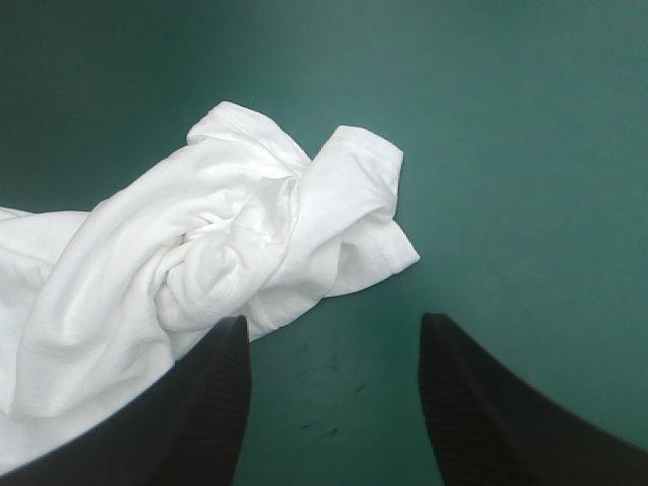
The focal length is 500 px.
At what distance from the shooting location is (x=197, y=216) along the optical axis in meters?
0.332

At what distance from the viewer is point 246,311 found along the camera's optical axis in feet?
1.100

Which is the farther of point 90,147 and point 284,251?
point 90,147

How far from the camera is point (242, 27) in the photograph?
0.365m

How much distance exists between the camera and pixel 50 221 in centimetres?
36.5

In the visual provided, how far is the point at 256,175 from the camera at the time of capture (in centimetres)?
33.1

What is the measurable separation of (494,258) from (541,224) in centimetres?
3.7

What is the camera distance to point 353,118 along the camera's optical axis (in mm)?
348

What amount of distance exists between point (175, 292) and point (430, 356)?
240 mm

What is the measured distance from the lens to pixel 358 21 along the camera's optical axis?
1.167ft

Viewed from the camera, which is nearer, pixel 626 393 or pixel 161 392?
pixel 161 392

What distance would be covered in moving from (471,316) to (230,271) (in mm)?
157

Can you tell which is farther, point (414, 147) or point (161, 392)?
point (414, 147)

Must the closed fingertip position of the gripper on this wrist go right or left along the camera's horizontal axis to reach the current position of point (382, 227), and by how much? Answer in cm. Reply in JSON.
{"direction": "right", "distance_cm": 3.7}

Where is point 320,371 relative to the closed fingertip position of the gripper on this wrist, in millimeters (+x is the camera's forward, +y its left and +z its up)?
(211, 3, -69)

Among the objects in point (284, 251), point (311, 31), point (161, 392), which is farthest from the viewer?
point (311, 31)

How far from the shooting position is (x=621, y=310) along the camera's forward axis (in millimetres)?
313

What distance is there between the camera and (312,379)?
0.333m

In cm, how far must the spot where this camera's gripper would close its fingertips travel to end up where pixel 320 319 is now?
21.7

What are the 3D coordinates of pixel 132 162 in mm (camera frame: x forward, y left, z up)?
(364, 138, 41)

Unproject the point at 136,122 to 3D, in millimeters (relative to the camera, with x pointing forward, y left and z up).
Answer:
(367, 136, 71)

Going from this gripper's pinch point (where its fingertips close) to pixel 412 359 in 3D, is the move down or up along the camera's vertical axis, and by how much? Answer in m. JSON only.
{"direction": "down", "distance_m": 0.059}

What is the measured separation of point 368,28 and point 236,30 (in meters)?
0.095

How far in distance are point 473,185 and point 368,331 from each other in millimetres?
120

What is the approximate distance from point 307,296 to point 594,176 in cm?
20.1

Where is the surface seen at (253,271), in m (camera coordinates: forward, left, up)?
(0.298, 0.042, -0.031)

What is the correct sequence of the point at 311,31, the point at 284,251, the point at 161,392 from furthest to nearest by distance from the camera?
the point at 311,31 → the point at 284,251 → the point at 161,392
